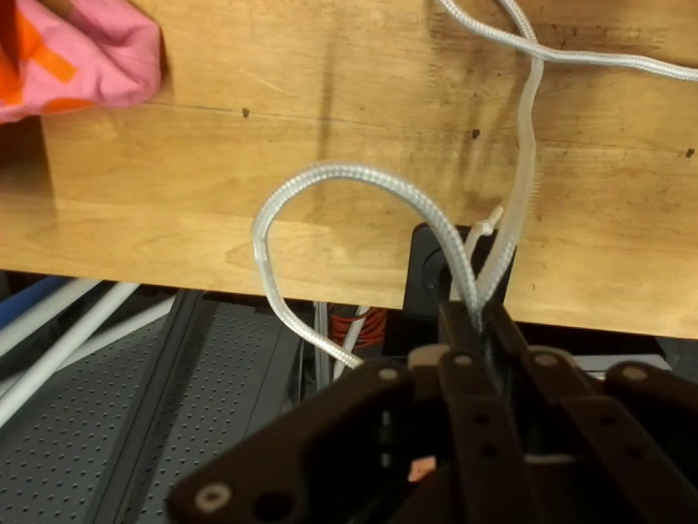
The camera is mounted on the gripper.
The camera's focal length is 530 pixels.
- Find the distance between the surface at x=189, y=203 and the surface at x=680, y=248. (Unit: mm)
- 360 mm
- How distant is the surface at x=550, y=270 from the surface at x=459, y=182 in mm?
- 102 mm
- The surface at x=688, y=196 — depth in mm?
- 352 mm
